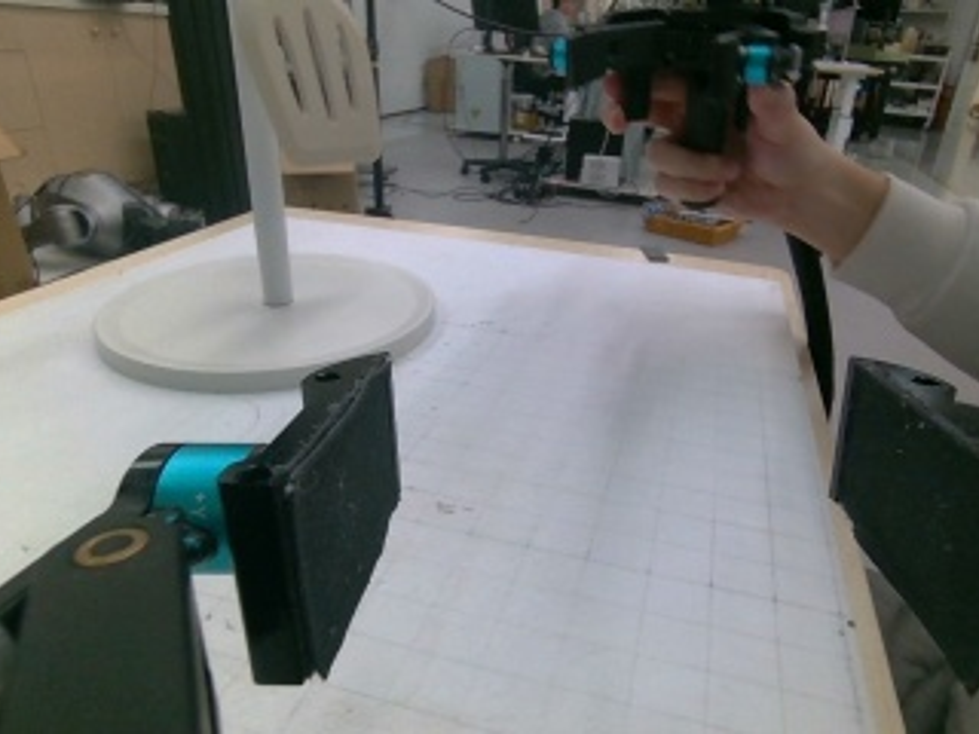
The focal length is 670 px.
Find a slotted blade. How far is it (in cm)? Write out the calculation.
Pixel: (301, 35)
Endpoints: (257, 88), (372, 71)
Span in pixels = √((372 − 257)² + (88 − 71)²) = 116 px
Physical span ≈ 6.5 cm
Depth = focal length × physical span ÷ span in pixels = 670 × 6.5 ÷ 116 = 37.5 cm
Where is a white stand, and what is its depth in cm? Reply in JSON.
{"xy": [188, 331], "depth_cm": 39.5}
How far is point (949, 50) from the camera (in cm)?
505.8
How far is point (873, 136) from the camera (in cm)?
500.7
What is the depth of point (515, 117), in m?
4.334
